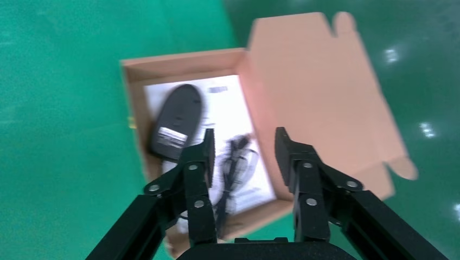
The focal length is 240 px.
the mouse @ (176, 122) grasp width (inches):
2.1
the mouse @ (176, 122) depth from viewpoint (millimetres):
306
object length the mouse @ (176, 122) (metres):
0.106
